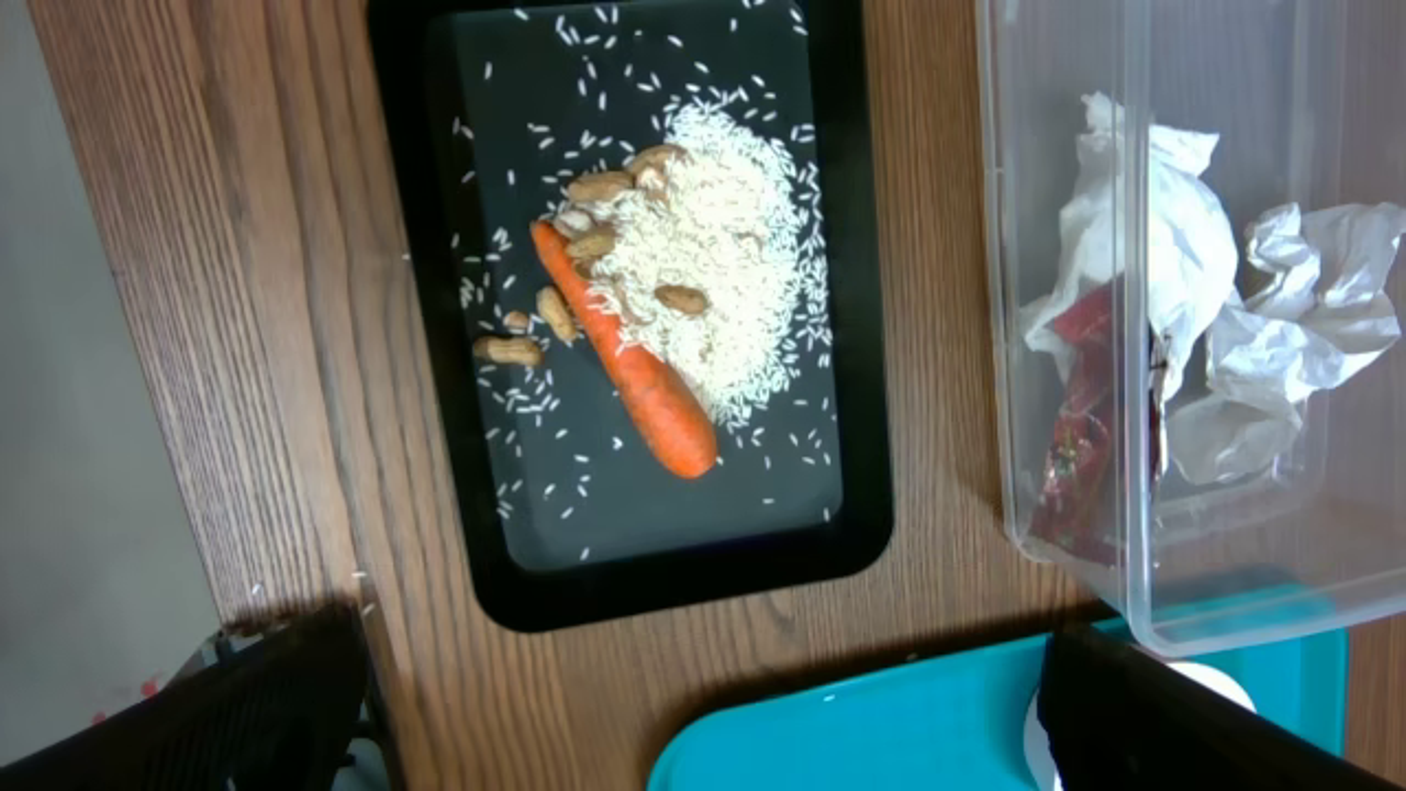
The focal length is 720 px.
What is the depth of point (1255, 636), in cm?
27.7
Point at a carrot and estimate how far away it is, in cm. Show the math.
Position in the image: (671, 420)
Endpoints: (538, 222), (704, 470)
Size in the image = √((704 − 538)² + (470 − 222)²) = 298 px
Actual size ≈ 12.8 cm
Distance from the camera = focal length × actual size ÷ size in the image = 720 × 12.8 ÷ 298 = 30.9 cm
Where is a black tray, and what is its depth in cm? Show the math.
Position in the image: (778, 524)
Endpoints: (424, 317), (878, 287)
Size in the image = √((878 − 424)² + (317 − 287)²) = 455 px
Actual size ≈ 20.5 cm
Distance from the camera = focal length × actual size ÷ size in the image = 720 × 20.5 ÷ 455 = 32.4 cm
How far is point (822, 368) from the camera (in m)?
0.341
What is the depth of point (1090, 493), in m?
0.310
